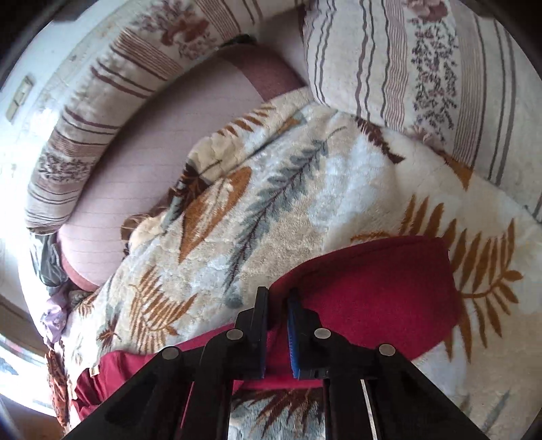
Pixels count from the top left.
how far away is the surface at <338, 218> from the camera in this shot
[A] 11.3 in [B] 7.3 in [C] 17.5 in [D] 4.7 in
B
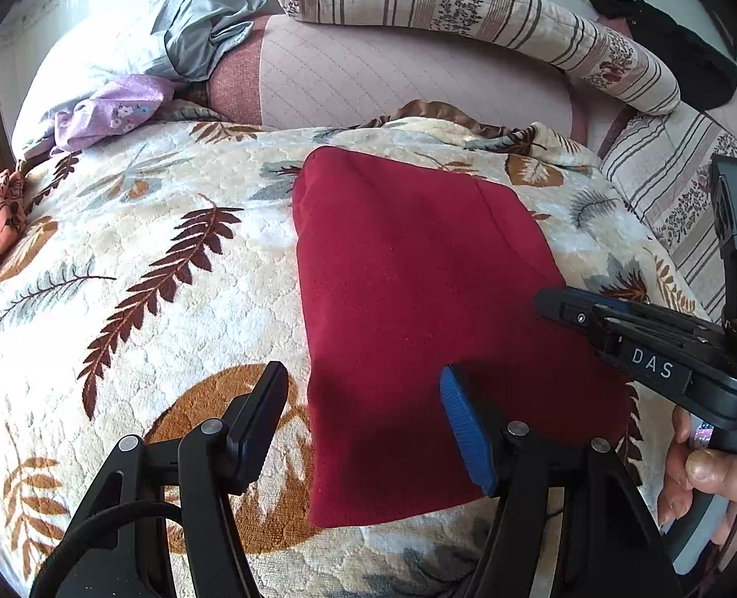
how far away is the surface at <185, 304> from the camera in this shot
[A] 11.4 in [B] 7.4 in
B
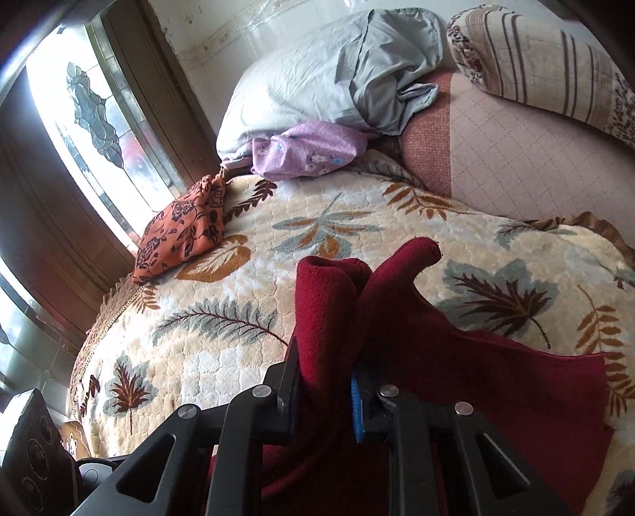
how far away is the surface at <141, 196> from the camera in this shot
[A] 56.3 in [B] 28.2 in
B
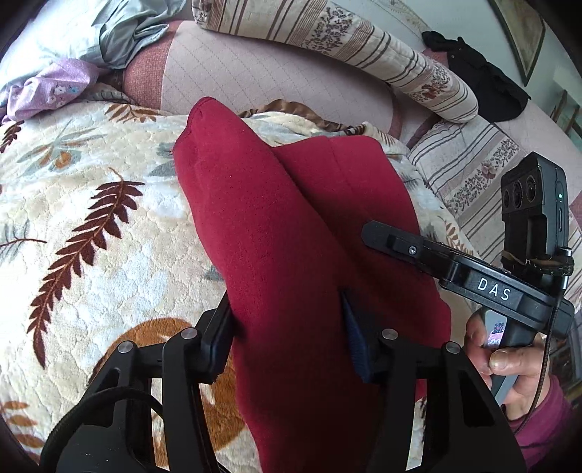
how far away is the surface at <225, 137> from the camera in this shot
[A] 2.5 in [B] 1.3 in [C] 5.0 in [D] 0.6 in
C
